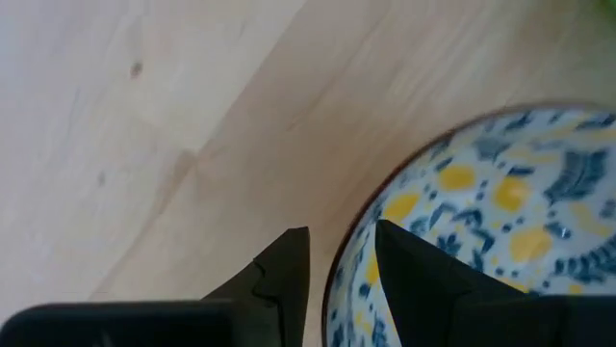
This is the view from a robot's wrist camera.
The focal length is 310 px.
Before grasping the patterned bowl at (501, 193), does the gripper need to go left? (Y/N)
N
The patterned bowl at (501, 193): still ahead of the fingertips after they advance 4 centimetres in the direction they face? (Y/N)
N
